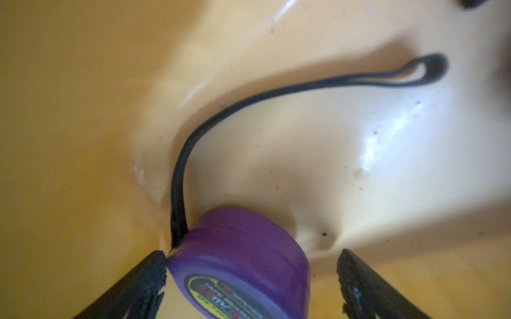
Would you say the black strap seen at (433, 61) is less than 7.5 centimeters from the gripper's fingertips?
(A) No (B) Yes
A
